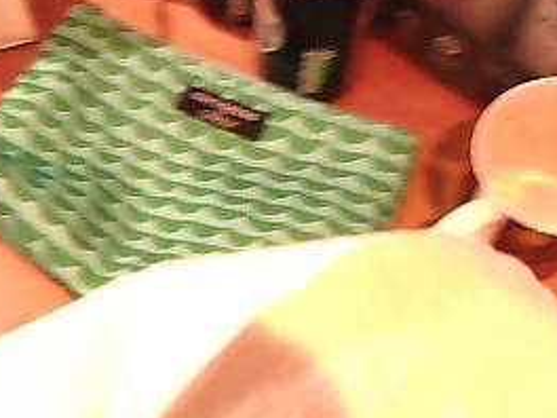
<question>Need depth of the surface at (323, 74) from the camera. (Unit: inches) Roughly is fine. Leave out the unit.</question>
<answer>21</answer>
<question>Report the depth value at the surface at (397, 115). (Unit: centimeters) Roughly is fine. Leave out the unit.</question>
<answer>58</answer>
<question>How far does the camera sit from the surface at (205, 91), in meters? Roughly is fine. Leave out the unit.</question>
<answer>0.56</answer>
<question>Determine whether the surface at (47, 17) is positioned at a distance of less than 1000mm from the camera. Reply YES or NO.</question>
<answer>YES</answer>
